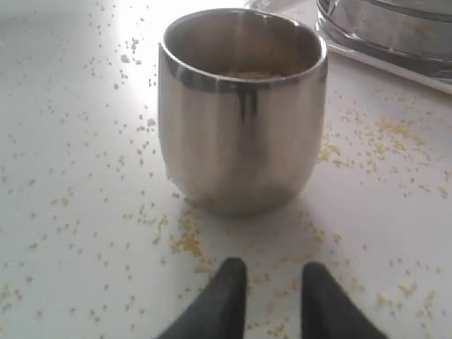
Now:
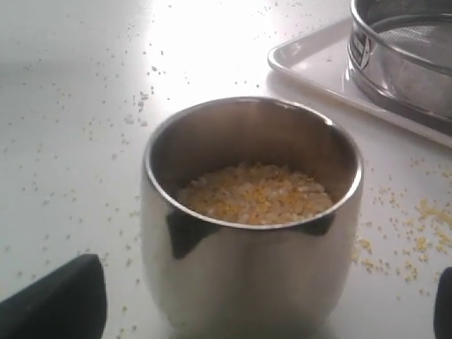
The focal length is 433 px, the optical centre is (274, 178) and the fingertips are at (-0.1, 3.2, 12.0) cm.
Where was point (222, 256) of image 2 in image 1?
[225, 109]
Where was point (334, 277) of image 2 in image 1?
[309, 140]
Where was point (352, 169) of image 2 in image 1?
[319, 54]
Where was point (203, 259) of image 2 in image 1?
[211, 114]
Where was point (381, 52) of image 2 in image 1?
out of view
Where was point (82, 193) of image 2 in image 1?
[93, 114]
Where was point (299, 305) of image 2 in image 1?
[283, 160]
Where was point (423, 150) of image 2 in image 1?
[383, 82]
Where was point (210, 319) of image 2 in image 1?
[217, 172]
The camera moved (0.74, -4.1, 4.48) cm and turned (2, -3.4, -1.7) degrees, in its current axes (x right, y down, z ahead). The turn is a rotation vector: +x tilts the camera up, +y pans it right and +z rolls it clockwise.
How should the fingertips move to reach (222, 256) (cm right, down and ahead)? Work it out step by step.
Same point in image 1: (225, 109)
Lens distortion: small
Corrected for the turn = (225, 109) rotated by (-2, 3.4, 1.7) degrees = (253, 124)
Shift in y = 124 - 256 = -132 px
Pixels from centre = 124 - 178 = -54 px
Depth = (focal length × move down - pixels from centre × move ahead) / shift = (433 × (-4.1) - (-54) × 4.48) / (-132) = (-1775.3 - (-241.92)) / (-132) = -1533.38 / (-132) = 11.6 cm
Right of the camera = (x - centre x) × depth / focal length = (222 - 274) × 11.6 / 433 = -1.4 cm
Down from the camera = (y - centre y) × depth / focal length = (256 - 178) × 11.6 / 433 = 2.1 cm
From the fingertips = (right, down, depth) - fingertips = (-1.4, 2.1, 11.6) - (-0.1, 3.2, 12.0) = (-1.3, -1.1, -0.4) cm
If I closed now, would that point be between the fingertips? maybe
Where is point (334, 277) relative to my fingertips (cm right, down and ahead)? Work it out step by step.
Same point in image 1: (309, 140)
Lens distortion: small
Corrected for the turn = (309, 140) rotated by (-2, 3.4, 1.7) degrees = (336, 156)
Shift in y = 156 - 277 = -121 px
Pixels from centre = 156 - 178 = -22 px
Depth = (focal length × move down - pixels from centre × move ahead) / shift = (433 × (-4.1) - (-22) × 4.48) / (-121) = (-1775.3 - (-98.56)) / (-121) = -1676.74 / (-121) = 13.9 cm
Right of the camera = (x - centre x) × depth / focal length = (334 - 274) × 13.9 / 433 = 1.9 cm
Down from the camera = (y - centre y) × depth / focal length = (277 - 178) × 13.9 / 433 = 3.2 cm
From the fingertips = (right, down, depth) - fingertips = (1.9, 3.2, 13.9) - (-0.1, 3.2, 12.0) = (2.0, 0.0, 1.9) cm
If I closed now, would that point be between the fingertips? no
